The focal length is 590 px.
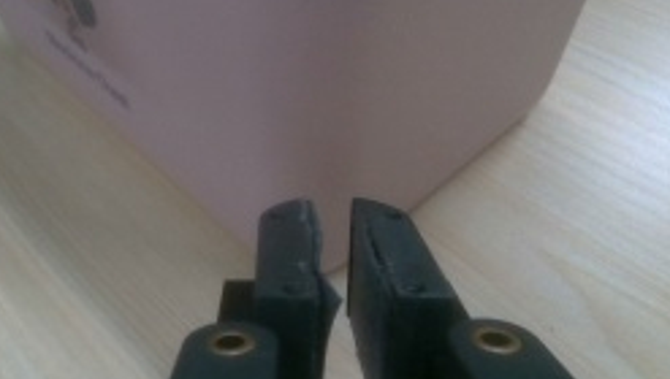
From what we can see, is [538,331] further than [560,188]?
No

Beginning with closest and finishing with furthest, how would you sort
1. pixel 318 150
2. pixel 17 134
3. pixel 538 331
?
pixel 318 150, pixel 538 331, pixel 17 134

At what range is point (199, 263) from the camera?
0.624 feet

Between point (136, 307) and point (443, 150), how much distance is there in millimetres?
110

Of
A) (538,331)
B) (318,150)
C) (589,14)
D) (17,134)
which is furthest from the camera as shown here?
(589,14)

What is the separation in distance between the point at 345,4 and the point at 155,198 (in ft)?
0.392

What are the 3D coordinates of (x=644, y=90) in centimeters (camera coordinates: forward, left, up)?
(26.0, -12.8, 4.1)

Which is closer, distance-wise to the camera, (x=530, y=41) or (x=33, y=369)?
(x=33, y=369)

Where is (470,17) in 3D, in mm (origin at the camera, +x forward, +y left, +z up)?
(150, -33, 42)

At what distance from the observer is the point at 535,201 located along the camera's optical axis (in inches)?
8.49

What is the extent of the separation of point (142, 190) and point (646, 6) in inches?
10.02

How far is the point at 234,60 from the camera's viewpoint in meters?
0.132

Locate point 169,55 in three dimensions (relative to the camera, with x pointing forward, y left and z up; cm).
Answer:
(15.3, 4.4, 3.5)

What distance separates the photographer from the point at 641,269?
199mm

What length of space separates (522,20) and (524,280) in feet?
0.262

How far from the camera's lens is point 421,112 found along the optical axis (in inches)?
6.49

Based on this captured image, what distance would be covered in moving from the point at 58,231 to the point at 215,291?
6.2 cm

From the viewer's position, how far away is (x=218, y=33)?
0.130 meters

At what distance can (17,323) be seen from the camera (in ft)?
0.564

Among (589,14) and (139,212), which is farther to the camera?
(589,14)

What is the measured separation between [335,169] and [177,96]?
0.166 ft

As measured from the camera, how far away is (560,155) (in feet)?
0.762

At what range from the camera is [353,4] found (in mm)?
118
